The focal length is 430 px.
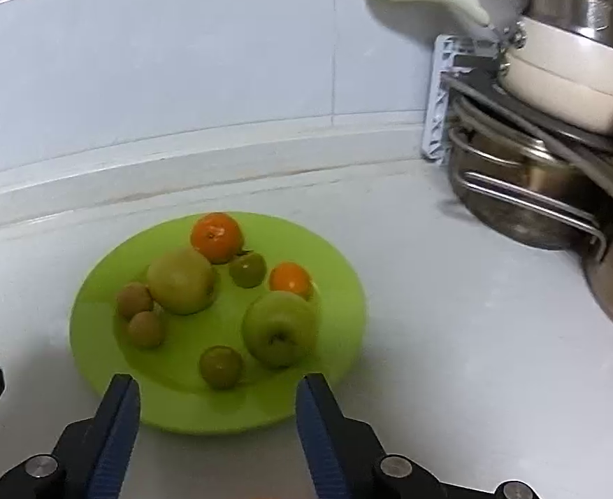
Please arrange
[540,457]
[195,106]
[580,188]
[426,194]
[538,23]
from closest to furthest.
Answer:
[540,457], [538,23], [580,188], [195,106], [426,194]

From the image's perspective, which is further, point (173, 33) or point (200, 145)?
point (200, 145)

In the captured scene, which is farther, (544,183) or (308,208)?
(308,208)

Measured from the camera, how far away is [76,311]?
293mm

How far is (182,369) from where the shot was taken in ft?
0.914

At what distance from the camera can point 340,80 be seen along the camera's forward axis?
1.541 feet

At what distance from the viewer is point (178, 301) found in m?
0.297

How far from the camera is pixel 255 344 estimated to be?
0.268m

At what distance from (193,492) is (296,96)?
40.3 centimetres

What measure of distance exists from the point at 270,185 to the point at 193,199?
0.290 feet

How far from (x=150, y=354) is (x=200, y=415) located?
2.77 inches

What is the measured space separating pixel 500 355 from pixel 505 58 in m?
0.292

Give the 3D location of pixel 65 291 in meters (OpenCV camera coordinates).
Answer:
(-0.211, 0.037, 0.335)

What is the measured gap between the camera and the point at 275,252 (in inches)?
14.65

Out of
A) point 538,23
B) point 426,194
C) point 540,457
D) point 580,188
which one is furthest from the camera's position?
point 426,194

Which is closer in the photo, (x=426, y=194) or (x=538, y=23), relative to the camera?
(x=538, y=23)

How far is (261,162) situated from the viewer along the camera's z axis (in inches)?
18.98

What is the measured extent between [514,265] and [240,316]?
276 mm

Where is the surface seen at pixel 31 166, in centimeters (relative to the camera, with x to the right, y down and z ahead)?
(-29.6, -9.5, 39.4)

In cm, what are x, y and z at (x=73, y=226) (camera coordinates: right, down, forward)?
(-24.7, -2.7, 41.0)

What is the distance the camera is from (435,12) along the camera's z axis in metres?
0.450

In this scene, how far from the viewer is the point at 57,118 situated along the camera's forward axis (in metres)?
0.378

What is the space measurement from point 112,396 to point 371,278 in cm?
29.4
